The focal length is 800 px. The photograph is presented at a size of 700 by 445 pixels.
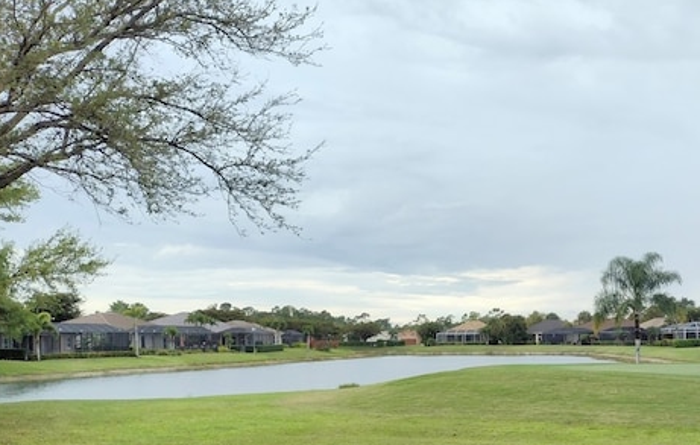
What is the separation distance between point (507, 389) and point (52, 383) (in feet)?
109

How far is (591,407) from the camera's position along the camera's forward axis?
18773 millimetres

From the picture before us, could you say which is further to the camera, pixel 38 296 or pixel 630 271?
pixel 630 271

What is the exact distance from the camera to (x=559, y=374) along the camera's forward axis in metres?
24.1

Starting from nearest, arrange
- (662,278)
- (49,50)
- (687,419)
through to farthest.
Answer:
(49,50) < (687,419) < (662,278)

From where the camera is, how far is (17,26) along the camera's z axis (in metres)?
8.39

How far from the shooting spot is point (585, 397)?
20122 mm

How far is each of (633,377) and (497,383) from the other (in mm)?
4052

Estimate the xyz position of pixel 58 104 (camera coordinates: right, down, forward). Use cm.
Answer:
(-310, -126, 870)

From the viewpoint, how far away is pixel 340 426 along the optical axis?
1701 centimetres

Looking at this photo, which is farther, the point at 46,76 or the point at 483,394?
the point at 483,394

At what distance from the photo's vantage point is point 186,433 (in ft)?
51.9

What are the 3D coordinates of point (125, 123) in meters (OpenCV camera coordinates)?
(-2.39, -1.05, 8.67)

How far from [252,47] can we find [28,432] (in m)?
10.4

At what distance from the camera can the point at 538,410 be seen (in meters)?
18.8

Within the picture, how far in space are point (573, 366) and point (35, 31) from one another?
2479 cm

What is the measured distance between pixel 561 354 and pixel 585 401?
56619 millimetres

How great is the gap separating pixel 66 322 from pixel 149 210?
72.5m

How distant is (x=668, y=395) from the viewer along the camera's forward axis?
19.6m

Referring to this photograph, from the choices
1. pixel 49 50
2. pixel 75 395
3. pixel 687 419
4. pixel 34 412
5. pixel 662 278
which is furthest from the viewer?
pixel 662 278

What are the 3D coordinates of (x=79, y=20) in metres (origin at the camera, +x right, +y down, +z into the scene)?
(-2.79, -2.09, 8.45)

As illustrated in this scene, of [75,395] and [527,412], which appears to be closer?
[527,412]

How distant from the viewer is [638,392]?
20174mm
